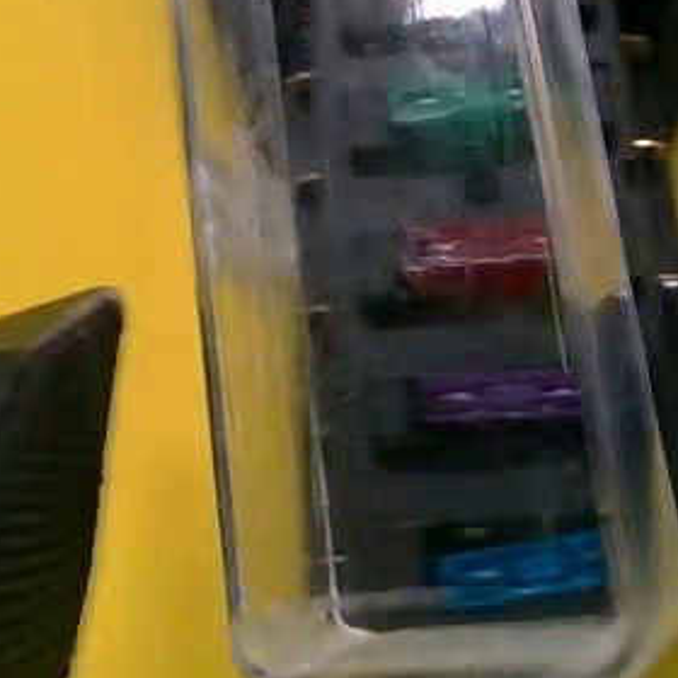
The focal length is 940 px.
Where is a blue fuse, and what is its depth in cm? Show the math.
Position in the image: (485, 577)
Endpoints: (436, 586), (603, 558)
Apparent size = √((603 - 436)² + (586 - 558)²) = 169 px
Physical size ≈ 1.7 cm
Distance = focal length × physical size / apparent size = 940 × 1.7 / 169 = 9.5 cm
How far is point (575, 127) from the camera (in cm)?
11.2
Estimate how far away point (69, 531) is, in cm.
8.2
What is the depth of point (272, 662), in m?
0.097
